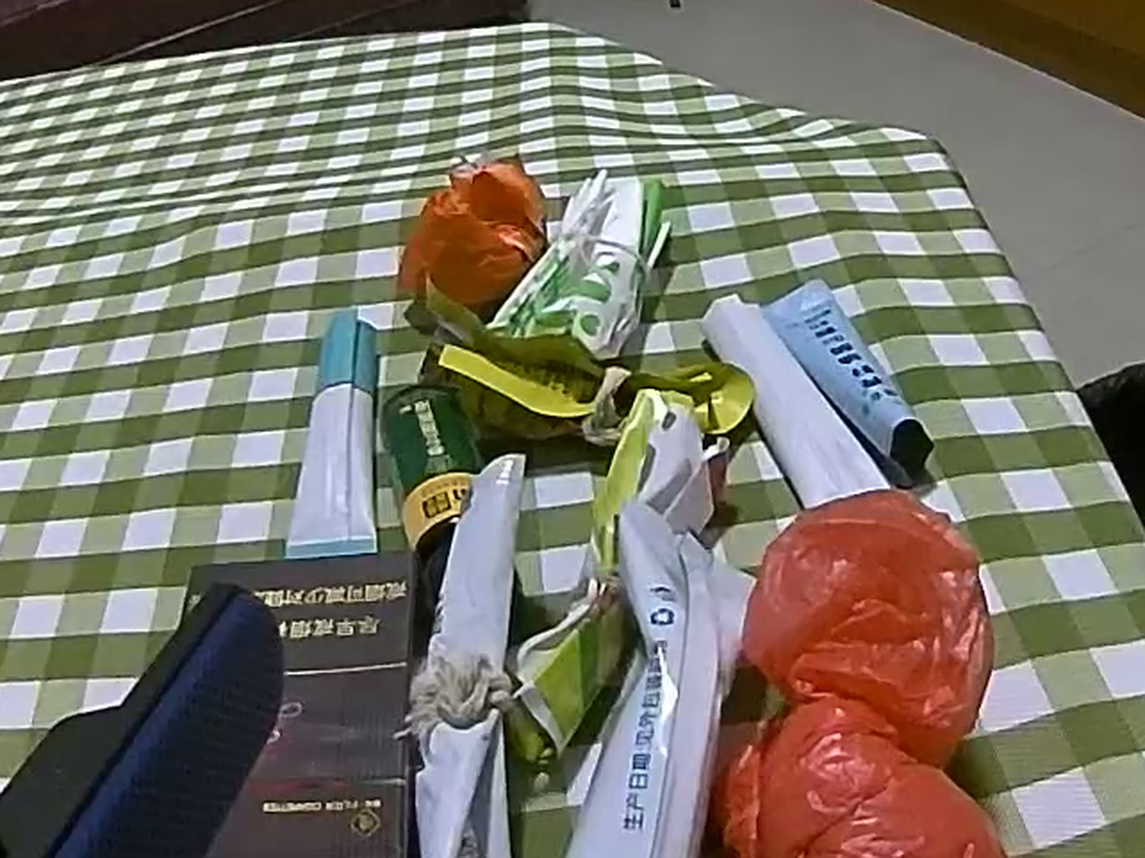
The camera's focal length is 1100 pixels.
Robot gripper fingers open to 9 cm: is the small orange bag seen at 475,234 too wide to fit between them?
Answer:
No
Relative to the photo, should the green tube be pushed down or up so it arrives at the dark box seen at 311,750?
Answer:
down
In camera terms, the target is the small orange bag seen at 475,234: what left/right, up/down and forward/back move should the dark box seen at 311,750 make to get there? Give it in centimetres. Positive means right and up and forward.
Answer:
[0.5, 10.1, 12.9]
